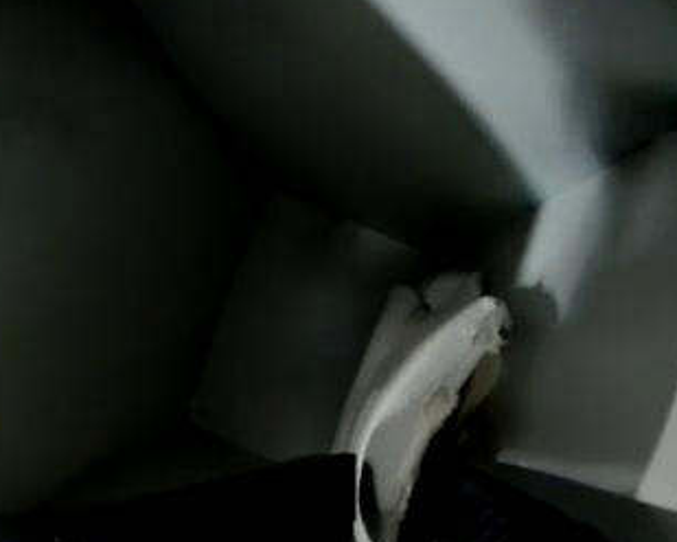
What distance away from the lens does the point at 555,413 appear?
8.5 centimetres

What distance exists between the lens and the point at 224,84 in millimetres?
185

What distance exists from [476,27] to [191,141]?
215 mm

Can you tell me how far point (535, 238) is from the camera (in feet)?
0.485

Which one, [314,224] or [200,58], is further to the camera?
[314,224]

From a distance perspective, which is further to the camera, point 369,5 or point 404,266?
point 404,266

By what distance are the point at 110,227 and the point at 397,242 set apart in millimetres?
259

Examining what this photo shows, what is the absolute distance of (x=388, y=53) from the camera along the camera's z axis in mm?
110

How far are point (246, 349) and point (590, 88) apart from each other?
38.1 cm

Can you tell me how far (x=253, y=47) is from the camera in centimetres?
14.0

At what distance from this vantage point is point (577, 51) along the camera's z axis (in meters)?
0.074

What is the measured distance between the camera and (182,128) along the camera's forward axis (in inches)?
8.76

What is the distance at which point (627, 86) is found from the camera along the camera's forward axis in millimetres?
73

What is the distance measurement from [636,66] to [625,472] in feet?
0.366

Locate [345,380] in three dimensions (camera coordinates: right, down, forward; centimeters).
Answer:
(0.5, 12.1, 35.5)

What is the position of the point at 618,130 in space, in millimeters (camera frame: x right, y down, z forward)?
(97, -53, 89)

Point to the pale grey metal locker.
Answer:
(18,192)

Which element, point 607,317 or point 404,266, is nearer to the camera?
point 607,317
